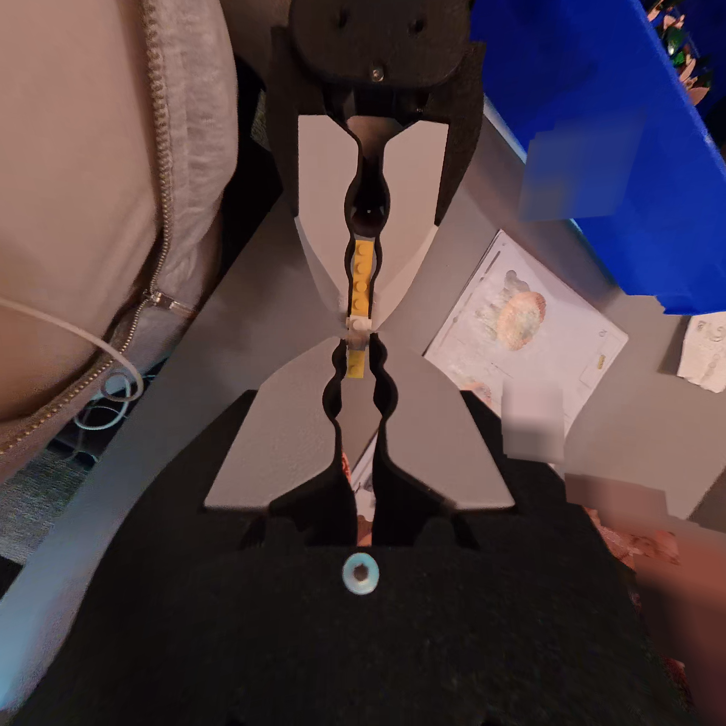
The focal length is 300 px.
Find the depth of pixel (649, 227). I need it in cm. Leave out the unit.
21.8

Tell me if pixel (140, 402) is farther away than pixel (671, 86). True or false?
True

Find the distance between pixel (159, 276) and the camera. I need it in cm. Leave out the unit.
16.4

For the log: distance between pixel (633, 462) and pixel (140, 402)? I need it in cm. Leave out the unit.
47.7

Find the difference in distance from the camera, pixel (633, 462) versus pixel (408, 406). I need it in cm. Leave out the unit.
24.3

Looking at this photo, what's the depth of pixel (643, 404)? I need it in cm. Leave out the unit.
32.1

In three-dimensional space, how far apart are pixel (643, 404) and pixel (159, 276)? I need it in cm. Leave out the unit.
44.3

